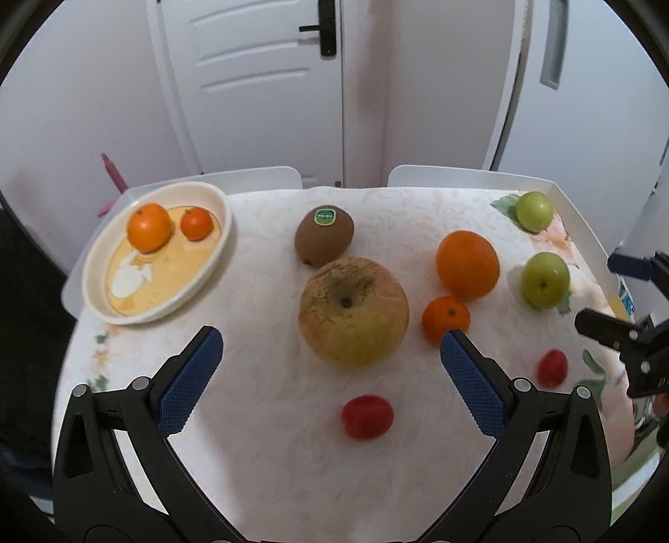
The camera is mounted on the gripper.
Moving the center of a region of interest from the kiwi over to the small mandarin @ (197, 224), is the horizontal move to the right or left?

Left

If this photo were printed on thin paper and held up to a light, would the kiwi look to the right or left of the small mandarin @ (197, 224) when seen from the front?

Right

